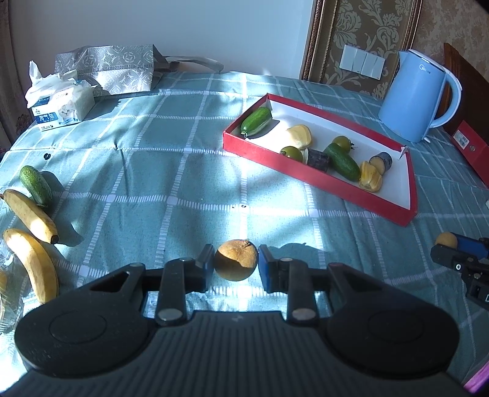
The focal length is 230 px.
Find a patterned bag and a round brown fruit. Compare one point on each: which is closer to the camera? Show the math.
Patterned bag: at (105, 69), depth ≈ 42.2 cm
Round brown fruit: at (235, 260), depth ≈ 13.6 cm
Depths: 13.6 < 42.2
Closer to the camera: round brown fruit
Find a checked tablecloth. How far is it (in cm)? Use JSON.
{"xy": [171, 171], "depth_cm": 30.6}
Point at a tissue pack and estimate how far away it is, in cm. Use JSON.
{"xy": [60, 104], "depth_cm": 34.1}
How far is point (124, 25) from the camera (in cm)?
54.8
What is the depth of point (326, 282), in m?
0.087
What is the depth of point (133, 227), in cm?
24.4
